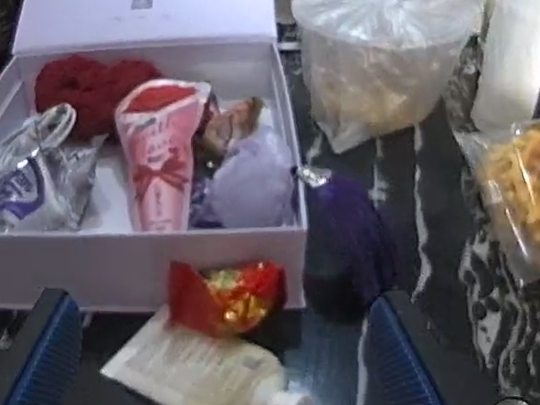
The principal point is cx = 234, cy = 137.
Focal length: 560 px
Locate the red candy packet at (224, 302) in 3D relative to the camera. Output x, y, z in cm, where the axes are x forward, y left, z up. [25.4, 0.0, -7.1]
